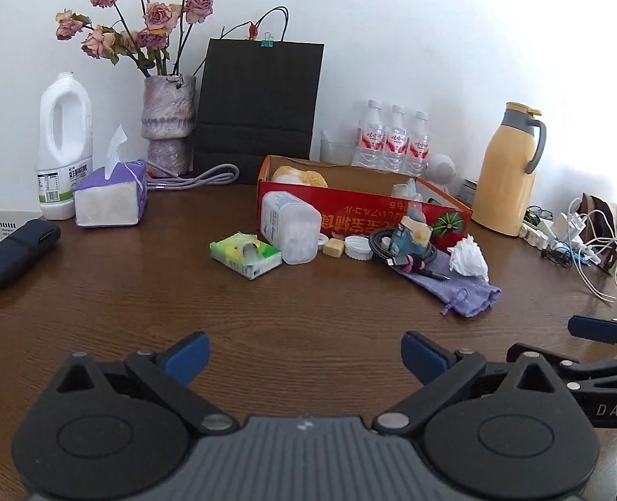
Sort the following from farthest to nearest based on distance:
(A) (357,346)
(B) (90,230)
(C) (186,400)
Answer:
1. (B) (90,230)
2. (A) (357,346)
3. (C) (186,400)

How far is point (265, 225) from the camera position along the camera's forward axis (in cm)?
36.7

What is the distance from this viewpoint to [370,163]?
27.44 inches

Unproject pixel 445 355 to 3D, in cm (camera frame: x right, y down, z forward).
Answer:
(5.0, 3.8, 9.7)

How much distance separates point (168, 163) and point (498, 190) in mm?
757

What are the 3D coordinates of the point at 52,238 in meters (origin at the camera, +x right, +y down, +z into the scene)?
(-0.329, -0.019, 0.283)

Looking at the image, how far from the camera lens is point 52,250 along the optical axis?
289 millimetres

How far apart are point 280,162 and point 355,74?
315 millimetres

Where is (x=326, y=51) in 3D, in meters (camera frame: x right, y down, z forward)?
(0.044, -0.486, 0.618)

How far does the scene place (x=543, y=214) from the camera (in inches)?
31.16

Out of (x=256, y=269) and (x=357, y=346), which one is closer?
(x=357, y=346)

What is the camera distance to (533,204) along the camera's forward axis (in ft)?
2.652

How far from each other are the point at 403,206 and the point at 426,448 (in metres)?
0.394

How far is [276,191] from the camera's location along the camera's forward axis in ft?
1.214

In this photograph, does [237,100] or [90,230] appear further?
[237,100]

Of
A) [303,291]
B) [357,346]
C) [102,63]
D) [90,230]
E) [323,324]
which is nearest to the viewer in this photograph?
[357,346]

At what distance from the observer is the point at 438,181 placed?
2.336ft

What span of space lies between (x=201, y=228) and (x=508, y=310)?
420 millimetres

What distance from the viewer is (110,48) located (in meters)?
0.407

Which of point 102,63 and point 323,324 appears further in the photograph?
point 102,63

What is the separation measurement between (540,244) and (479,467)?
0.737 metres

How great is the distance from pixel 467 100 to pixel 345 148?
39.1 cm

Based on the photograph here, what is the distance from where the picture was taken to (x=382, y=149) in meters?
0.685
